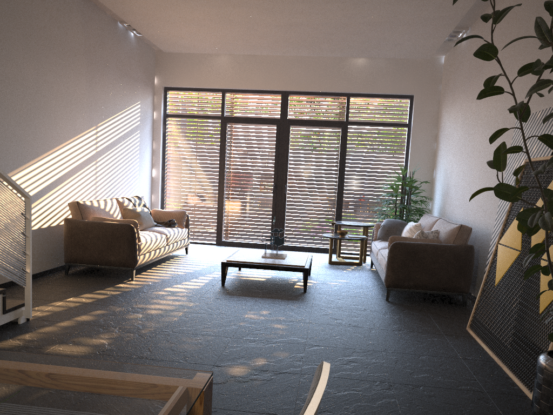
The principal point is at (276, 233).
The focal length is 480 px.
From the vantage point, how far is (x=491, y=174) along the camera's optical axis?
5356mm

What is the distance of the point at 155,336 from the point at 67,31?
4242 millimetres

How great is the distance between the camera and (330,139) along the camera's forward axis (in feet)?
28.7

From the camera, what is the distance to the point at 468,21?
21.0 ft

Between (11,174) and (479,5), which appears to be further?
(479,5)

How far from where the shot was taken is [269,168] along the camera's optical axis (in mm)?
8925

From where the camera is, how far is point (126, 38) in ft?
24.7

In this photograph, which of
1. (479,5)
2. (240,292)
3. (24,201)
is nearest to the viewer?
(24,201)

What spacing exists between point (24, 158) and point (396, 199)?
17.4 ft

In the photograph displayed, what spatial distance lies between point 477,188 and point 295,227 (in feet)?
12.4

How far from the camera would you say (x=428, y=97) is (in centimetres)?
831

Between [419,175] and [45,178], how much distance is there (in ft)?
19.6

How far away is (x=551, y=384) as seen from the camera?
2.60 m

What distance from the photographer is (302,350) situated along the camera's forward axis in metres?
3.68

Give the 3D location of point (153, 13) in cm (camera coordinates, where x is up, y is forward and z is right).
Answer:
(295, 640, -165)

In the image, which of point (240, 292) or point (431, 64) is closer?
point (240, 292)

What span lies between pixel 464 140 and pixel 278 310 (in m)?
3.73

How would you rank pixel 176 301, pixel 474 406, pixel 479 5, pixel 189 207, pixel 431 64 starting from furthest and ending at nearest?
pixel 189 207 > pixel 431 64 > pixel 479 5 > pixel 176 301 > pixel 474 406

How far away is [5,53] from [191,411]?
4900 mm

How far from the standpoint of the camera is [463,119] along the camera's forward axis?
22.1 feet

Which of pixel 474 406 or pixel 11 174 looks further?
pixel 11 174

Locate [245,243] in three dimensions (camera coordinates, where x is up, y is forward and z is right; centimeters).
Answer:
(-19, 905, -59)

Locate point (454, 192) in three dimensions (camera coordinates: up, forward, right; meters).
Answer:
(0.60, 6.93, 2.58)
